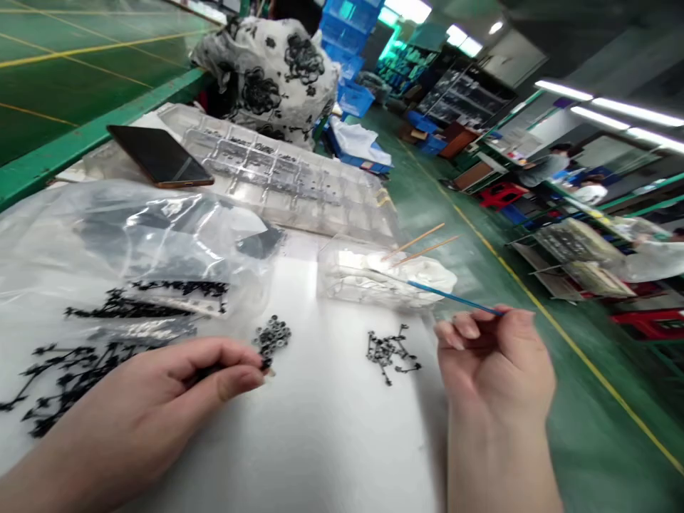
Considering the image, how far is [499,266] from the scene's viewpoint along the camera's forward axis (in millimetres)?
3167

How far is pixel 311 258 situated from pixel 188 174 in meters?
0.247

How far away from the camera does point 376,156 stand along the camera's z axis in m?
1.483

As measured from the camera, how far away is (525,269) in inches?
140.94

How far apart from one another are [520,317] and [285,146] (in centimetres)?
64.6

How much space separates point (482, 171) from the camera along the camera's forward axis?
3958mm

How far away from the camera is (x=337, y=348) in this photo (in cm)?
28.0

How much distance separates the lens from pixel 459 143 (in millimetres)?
4504

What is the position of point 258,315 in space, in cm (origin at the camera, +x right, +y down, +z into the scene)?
(-10.0, 9.4, 24.9)

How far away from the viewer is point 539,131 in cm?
445.0

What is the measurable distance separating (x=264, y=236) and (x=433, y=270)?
11.23 inches

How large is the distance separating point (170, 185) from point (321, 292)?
0.909 ft

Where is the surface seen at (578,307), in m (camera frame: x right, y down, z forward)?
(3.491, 1.025, 4.003)

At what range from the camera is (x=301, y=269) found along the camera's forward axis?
13.57 inches

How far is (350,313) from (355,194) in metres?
0.382

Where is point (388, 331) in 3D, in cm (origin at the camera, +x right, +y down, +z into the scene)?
(6.5, 14.6, 34.3)

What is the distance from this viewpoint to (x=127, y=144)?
0.844ft
